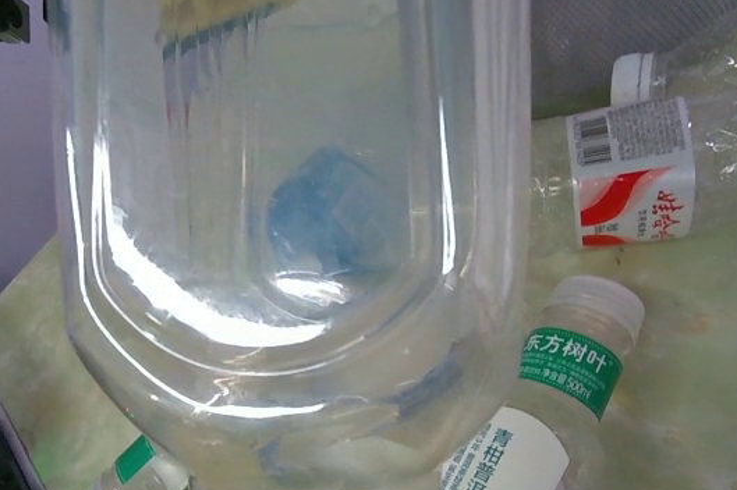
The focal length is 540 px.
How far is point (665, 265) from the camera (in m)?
0.273
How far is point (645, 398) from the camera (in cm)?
24.7
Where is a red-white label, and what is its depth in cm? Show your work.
Pixel: (630, 151)
Edges: (625, 106), (640, 242)
Apparent size = √((640 - 625)² + (242 - 106)²) = 137 px
Physical size ≈ 6.5 cm
Depth = focal length · physical size / apparent size = 540 · 6.5 / 137 = 25.6 cm
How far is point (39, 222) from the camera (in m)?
0.639
